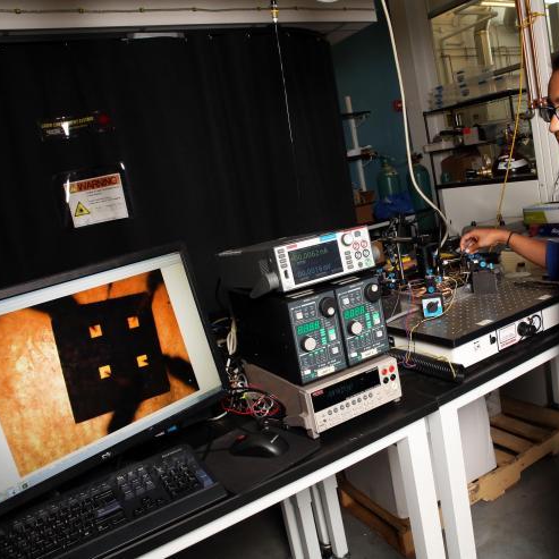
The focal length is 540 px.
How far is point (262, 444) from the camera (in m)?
1.075
